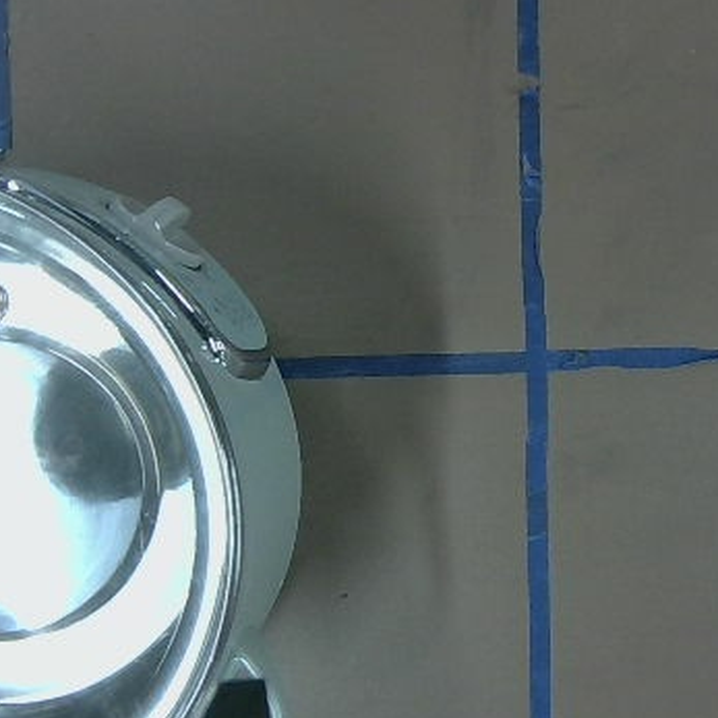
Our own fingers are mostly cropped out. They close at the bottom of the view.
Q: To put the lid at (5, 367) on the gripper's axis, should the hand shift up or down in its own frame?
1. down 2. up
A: 2. up
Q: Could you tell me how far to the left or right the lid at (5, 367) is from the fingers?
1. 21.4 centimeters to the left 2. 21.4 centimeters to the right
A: 1. 21.4 centimeters to the left
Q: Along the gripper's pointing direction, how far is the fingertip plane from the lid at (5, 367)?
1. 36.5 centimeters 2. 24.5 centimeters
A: 2. 24.5 centimeters
